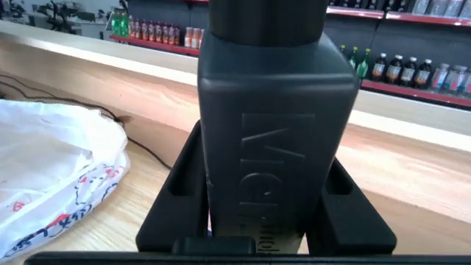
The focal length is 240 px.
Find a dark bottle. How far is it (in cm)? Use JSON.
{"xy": [274, 113], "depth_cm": 5.5}
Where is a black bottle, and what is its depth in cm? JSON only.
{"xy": [394, 67], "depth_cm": 154.3}
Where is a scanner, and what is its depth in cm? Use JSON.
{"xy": [259, 176], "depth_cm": 6.9}
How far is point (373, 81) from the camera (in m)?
1.591
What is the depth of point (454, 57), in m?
1.549
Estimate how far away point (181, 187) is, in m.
0.086
